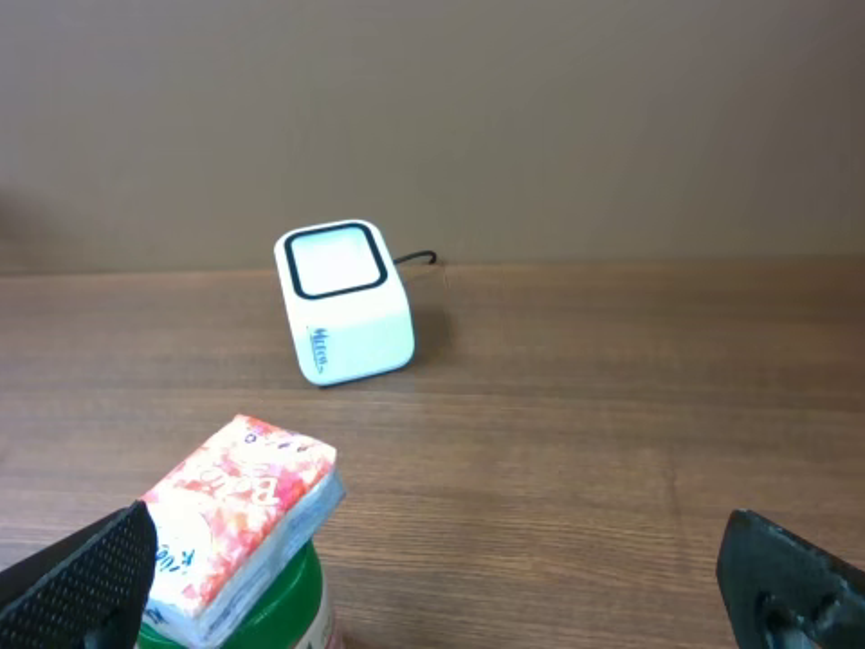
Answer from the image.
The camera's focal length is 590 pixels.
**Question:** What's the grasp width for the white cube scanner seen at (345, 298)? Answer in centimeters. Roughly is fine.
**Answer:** About 9 centimeters.

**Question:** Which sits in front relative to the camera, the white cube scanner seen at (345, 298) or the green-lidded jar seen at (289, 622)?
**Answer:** The green-lidded jar is closest.

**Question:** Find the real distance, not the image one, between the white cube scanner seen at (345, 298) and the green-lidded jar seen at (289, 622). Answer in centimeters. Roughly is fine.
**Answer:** Somewhere around 27 centimeters.

